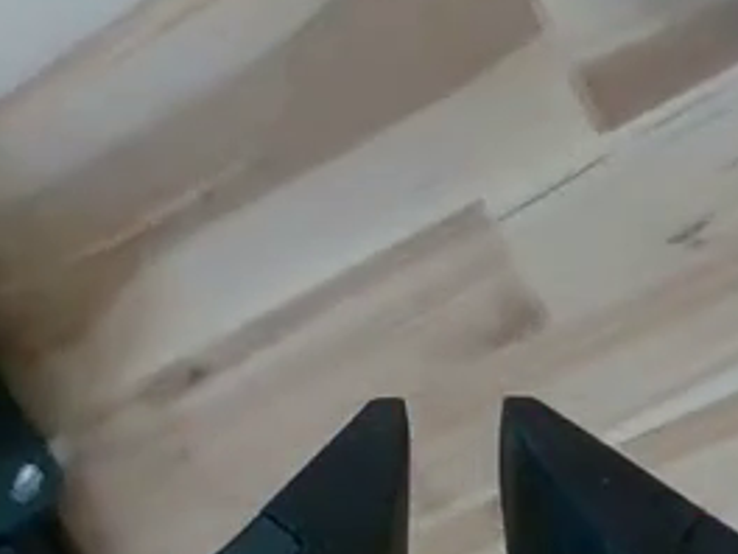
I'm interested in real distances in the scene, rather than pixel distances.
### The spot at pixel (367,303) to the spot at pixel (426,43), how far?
~8.0 cm

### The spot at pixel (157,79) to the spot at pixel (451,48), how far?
~8.9 cm

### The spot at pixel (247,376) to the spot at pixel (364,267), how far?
~5.3 cm

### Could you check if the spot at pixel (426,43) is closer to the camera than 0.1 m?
nope

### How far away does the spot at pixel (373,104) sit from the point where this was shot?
~26.8 cm

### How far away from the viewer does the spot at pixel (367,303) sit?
~28.2 cm

